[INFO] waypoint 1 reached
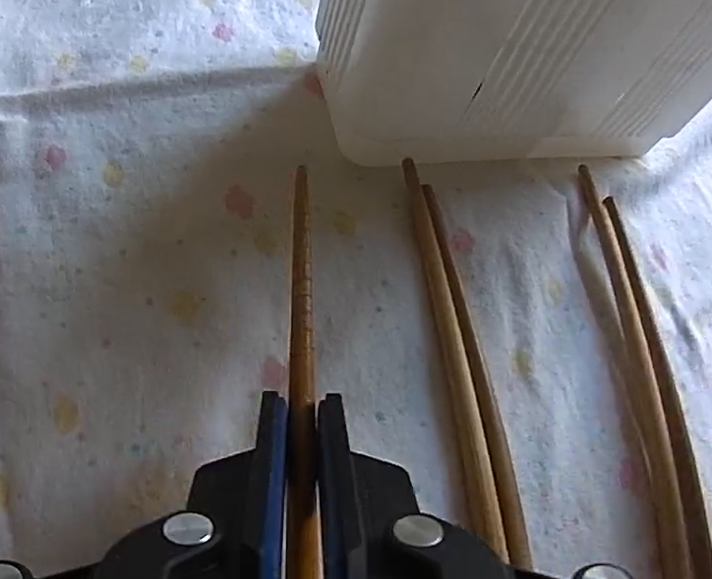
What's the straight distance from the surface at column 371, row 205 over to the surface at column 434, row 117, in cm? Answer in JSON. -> {"result_cm": 3}
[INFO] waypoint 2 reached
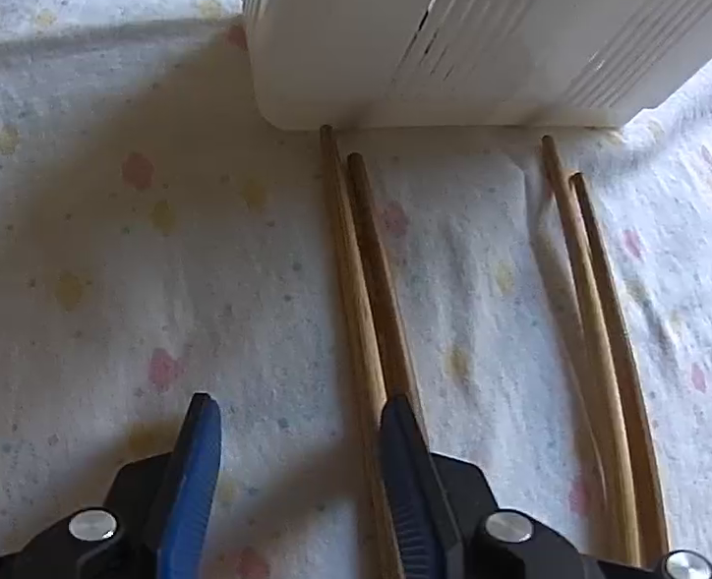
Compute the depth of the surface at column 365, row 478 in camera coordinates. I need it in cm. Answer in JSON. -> {"result_cm": 13}
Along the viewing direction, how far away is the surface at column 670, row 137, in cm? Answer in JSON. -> {"result_cm": 20}
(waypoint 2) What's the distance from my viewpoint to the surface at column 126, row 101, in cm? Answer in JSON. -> {"result_cm": 15}
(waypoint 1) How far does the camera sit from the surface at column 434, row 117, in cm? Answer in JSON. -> {"result_cm": 16}
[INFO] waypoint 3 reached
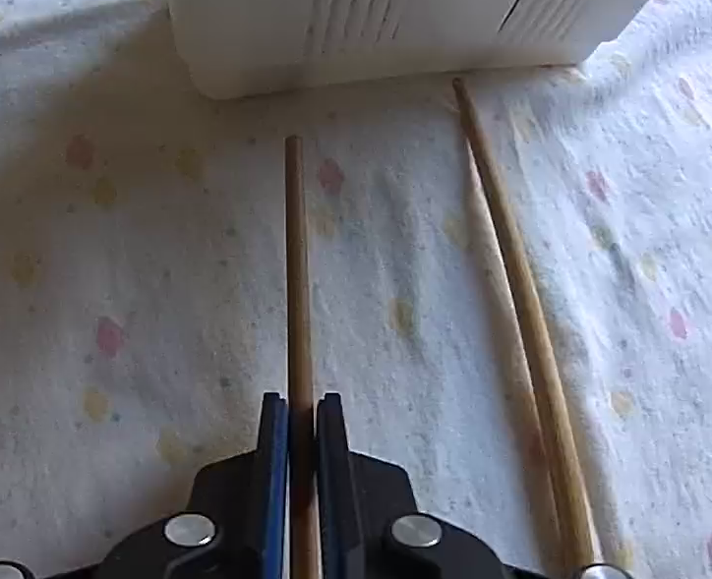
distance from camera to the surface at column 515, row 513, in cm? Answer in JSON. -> {"result_cm": 14}
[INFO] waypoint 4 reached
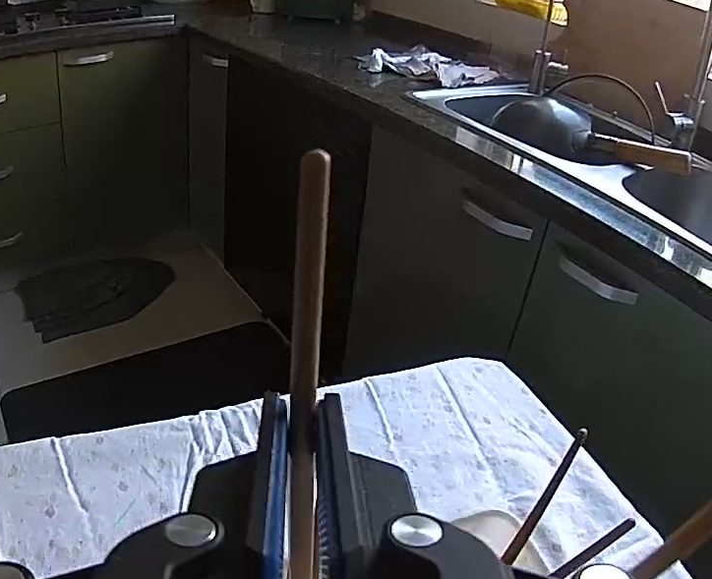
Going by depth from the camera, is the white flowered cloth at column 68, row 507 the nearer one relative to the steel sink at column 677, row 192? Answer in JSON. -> {"result": true}
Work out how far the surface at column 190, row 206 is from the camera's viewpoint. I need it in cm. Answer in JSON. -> {"result_cm": 195}
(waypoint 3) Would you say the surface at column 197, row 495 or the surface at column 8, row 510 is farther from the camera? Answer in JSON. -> {"result": "surface at column 8, row 510"}
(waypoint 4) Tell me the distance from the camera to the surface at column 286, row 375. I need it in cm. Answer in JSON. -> {"result_cm": 155}
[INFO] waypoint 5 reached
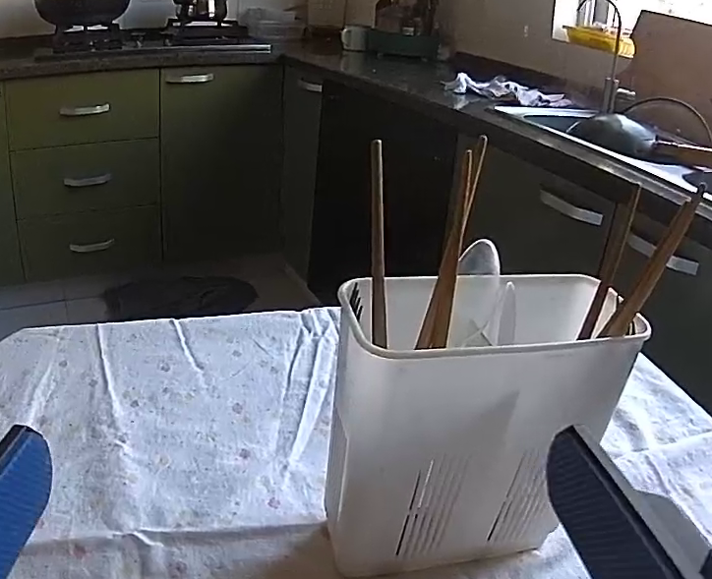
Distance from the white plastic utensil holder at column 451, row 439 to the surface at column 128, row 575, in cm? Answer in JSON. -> {"result_cm": 19}
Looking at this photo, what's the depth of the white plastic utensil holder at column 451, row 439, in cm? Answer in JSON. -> {"result_cm": 26}
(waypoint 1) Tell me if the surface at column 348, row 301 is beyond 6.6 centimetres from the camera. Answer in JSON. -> {"result": true}
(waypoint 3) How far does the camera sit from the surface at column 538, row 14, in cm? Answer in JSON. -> {"result_cm": 15}
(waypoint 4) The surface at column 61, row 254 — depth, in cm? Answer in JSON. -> {"result_cm": 177}
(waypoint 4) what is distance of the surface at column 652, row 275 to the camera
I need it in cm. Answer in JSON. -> {"result_cm": 68}
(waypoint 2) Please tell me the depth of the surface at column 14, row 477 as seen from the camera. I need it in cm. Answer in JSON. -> {"result_cm": 11}
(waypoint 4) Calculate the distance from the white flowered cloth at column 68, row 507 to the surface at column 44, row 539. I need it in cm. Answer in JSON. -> {"result_cm": 3}
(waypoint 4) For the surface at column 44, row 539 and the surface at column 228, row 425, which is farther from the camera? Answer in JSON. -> {"result": "surface at column 228, row 425"}
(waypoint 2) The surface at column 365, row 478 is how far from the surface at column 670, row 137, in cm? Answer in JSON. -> {"result_cm": 17}
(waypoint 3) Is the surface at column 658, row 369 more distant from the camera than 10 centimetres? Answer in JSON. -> {"result": true}
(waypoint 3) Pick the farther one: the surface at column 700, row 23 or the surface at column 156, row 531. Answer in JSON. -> {"result": "surface at column 700, row 23"}
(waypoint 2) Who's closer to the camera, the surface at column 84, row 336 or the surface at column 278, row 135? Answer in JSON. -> {"result": "surface at column 84, row 336"}
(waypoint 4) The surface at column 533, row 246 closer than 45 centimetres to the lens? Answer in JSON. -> {"result": false}
